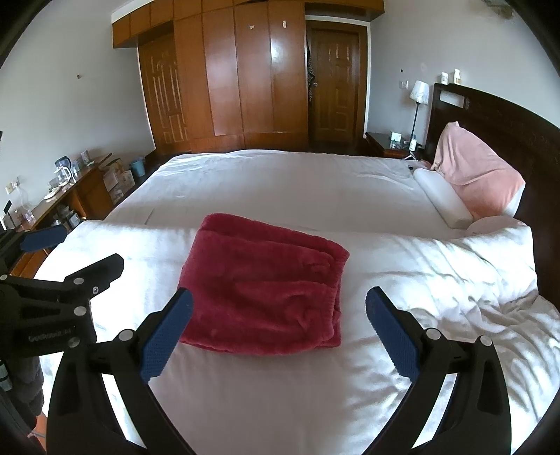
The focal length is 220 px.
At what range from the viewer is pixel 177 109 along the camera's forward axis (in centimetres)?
264.0

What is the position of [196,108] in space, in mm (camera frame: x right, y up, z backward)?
(-1115, 1679, -2537)

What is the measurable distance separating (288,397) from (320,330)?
0.15 m

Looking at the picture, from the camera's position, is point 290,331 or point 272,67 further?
point 272,67

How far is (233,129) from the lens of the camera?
8.931ft

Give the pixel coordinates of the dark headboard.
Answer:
(508,133)

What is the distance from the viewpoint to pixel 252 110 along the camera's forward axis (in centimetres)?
251.7

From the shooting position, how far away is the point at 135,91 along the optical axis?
2467 millimetres

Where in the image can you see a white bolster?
(443, 200)

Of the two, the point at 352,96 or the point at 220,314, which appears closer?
the point at 220,314

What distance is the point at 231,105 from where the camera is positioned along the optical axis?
248.9cm

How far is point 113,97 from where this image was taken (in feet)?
6.78

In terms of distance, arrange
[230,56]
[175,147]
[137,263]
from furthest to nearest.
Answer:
[175,147] → [230,56] → [137,263]

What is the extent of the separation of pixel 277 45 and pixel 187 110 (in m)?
1.53

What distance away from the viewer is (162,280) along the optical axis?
1.698 ft

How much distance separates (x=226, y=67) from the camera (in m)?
2.12

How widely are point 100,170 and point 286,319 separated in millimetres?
2818

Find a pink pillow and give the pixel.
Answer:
[480, 179]

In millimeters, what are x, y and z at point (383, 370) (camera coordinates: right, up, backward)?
(218, -291, -335)

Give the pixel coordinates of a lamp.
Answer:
[418,95]

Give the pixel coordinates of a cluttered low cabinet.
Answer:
(70, 189)

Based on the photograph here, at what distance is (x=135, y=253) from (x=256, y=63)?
8.451 ft
